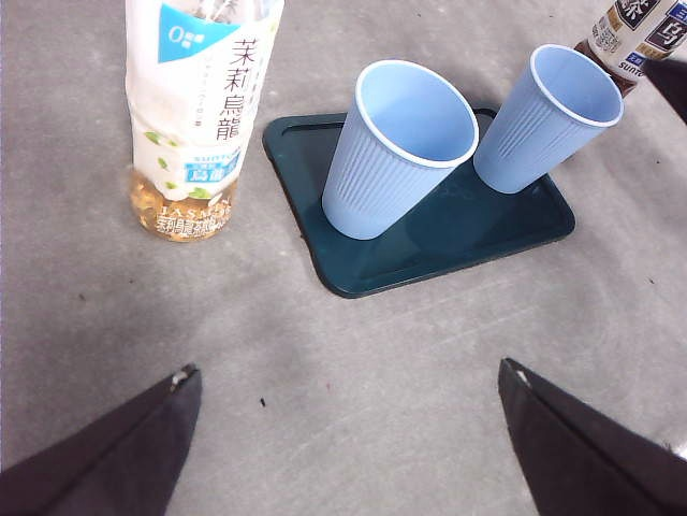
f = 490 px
- Estimate the camera's range to pixel 415,285. (in mm) A rough figure will do. Leave out the unit.
= 372
- If I'm looking through this camera, how far away is the tray located at 430,259 in mm? A rough figure will do. Leave out the unit.
= 382
- distance from camera to the jasmine bottle located at 200,118 in mm? A rough figure will do. Leave out the unit.
= 226
- Quick check: how far is the jasmine bottle located at 200,118 from pixel 298,225 in mm? A rough figure will do. Leave out the unit.
= 143
- Quick one: depth of pixel 298,225 in mm? A rough figure will do. Leave out the unit.
= 359
- Is the camera closer to pixel 195,68 than to pixel 477,310?
= Yes
- Estimate the camera's range to pixel 597,39. (in mm) A rough figure will do. Leave out the unit.
= 437
